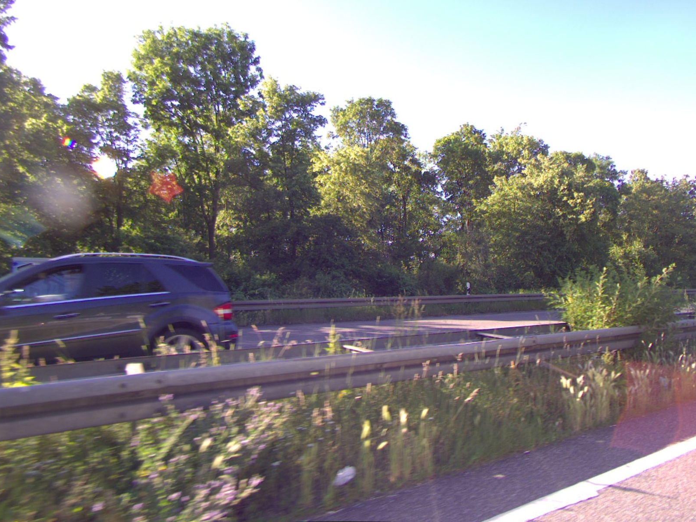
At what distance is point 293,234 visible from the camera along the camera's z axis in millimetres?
20554

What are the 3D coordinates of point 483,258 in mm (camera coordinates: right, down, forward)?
(10459, -172, 33056)

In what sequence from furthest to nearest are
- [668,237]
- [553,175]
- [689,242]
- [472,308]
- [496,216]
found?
[668,237] → [689,242] → [496,216] → [553,175] → [472,308]

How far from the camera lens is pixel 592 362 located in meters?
5.19

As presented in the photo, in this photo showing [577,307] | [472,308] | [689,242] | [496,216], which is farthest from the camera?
[689,242]

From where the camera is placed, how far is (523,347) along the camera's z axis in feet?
16.3

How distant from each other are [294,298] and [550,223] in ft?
81.9

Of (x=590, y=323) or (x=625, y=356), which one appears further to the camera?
(x=590, y=323)

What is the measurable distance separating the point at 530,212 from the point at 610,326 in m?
24.1

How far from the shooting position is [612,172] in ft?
187

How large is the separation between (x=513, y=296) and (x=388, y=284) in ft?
19.3

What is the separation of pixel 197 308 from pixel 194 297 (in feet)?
0.52

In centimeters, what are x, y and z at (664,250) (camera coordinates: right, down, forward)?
(2859, -88, 3889)

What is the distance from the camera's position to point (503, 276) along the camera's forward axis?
2723cm

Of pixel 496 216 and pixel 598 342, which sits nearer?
pixel 598 342

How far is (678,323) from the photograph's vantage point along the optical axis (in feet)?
23.1

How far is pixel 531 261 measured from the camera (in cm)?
2736

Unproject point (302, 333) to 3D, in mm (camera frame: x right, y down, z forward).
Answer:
(-763, 1158, 7076)

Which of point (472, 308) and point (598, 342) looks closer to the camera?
point (598, 342)

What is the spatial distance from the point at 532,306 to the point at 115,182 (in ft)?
77.2

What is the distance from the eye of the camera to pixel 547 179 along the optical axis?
1099 inches

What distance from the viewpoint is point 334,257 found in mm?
20218

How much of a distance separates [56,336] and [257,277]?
8.84 feet
